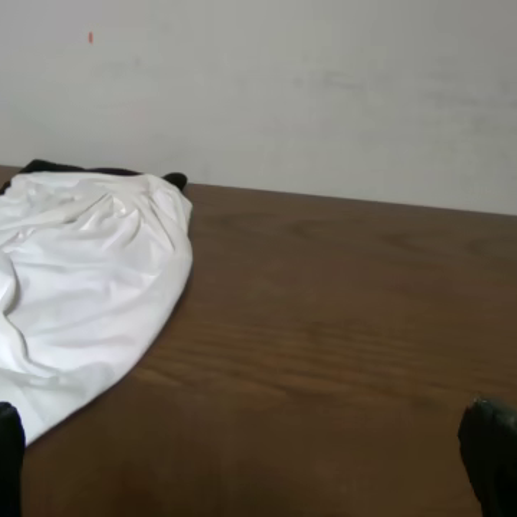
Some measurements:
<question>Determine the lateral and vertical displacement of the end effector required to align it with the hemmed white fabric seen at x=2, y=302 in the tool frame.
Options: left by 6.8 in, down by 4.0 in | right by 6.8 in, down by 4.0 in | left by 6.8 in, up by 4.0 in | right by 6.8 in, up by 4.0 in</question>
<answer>left by 6.8 in, down by 4.0 in</answer>
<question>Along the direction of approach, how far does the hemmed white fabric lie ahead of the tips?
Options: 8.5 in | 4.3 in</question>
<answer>8.5 in</answer>
